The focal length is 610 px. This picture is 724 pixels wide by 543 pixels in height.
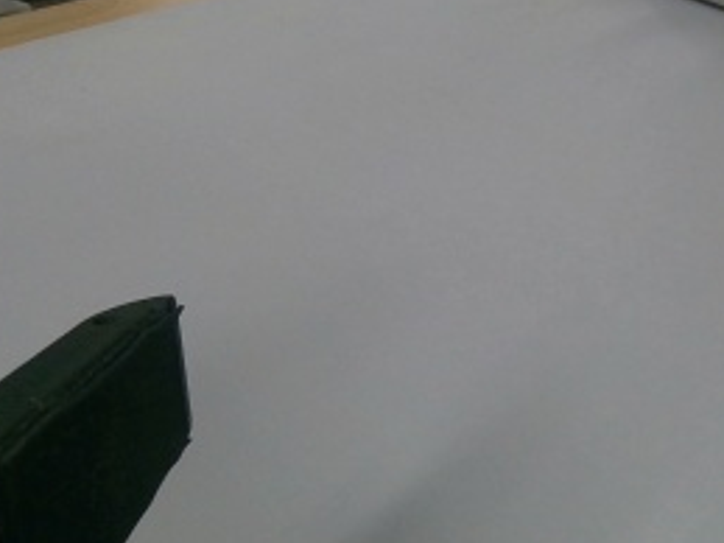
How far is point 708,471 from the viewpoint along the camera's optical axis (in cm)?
15.5

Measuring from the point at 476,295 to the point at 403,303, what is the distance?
0.082 feet

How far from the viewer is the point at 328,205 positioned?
0.785 ft

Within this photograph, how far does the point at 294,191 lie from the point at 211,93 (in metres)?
0.090

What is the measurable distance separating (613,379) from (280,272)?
4.52 inches

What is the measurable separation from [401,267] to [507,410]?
0.066 m

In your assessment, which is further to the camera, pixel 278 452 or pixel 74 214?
pixel 74 214

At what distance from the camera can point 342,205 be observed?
0.239m

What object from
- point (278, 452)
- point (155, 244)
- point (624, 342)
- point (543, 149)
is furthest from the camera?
point (543, 149)

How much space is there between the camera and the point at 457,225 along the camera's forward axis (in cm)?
22.9

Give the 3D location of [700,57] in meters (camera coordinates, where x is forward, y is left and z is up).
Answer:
(0.326, -0.191, 0.121)

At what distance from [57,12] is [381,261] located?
13.37 inches

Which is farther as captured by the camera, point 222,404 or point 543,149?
point 543,149

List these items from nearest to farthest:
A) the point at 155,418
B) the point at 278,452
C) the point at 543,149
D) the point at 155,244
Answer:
1. the point at 155,418
2. the point at 278,452
3. the point at 155,244
4. the point at 543,149

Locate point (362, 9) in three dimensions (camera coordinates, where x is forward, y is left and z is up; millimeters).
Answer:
(372, -1, 159)

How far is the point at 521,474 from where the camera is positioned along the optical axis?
157 mm

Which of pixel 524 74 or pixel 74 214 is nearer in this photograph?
pixel 74 214

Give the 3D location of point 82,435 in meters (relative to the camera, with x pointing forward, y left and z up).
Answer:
(0.070, 0.031, -0.018)

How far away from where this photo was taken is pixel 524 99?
296 mm

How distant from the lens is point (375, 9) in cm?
37.2

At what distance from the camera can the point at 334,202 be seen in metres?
0.241

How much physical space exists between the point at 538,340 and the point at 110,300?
0.140 m

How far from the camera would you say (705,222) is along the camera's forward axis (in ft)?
0.746
